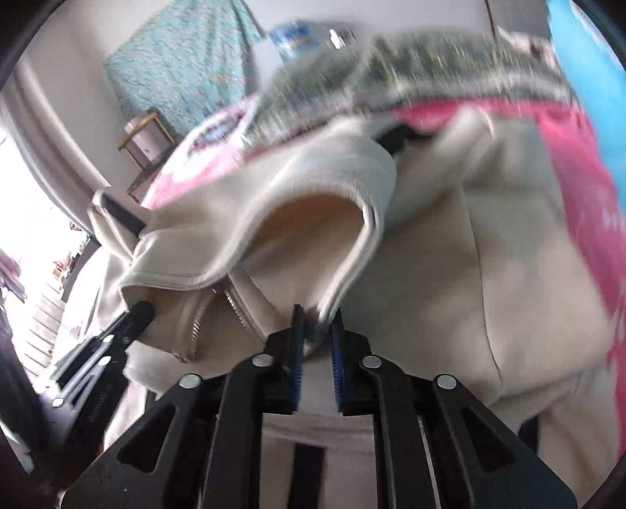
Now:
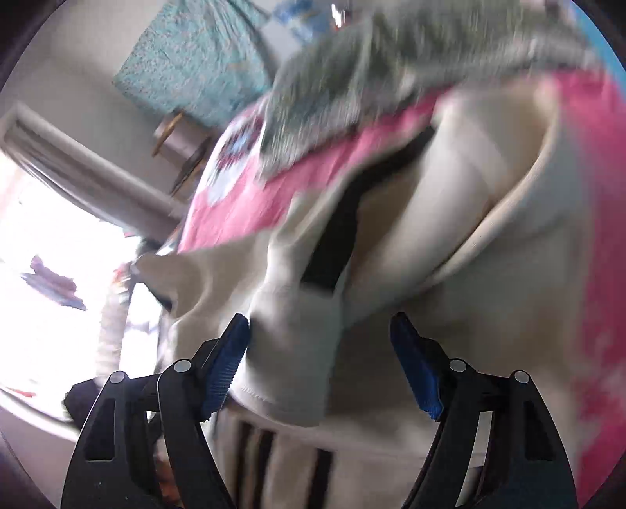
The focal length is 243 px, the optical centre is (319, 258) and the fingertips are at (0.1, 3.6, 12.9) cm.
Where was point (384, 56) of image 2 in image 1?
[382, 66]
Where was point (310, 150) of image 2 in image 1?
[298, 131]
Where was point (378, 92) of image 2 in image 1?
[371, 93]
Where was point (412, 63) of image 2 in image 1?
[403, 76]
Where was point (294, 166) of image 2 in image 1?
[278, 146]
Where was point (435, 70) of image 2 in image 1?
[423, 84]
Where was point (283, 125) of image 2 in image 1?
[276, 108]
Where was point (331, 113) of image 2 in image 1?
[323, 104]
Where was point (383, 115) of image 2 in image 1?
[372, 112]
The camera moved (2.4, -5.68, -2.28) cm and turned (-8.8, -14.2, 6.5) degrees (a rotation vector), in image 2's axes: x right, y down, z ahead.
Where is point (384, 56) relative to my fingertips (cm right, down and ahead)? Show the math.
In image 1: (382, 66)
Lens distortion: too large to triangulate
Depth ≈ 17.9 cm
Right of the camera ≈ 6.8 cm
Down from the camera ≈ -21.0 cm
Offset = (right, down, depth) − fingertips = (6.8, -21.0, 17.9) − (0.1, 3.6, 12.9) = (6.7, -24.6, 5.0) cm
Is that point where the fingertips would close? no
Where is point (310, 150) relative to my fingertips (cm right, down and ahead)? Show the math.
In image 1: (298, 131)
Lens distortion: too large to triangulate
Depth ≈ 23.4 cm
Right of the camera ≈ -0.9 cm
Down from the camera ≈ -11.2 cm
Offset = (right, down, depth) − fingertips = (-0.9, -11.2, 23.4) − (0.1, 3.6, 12.9) = (-1.0, -14.8, 10.5) cm
Is that point where the fingertips would close? no
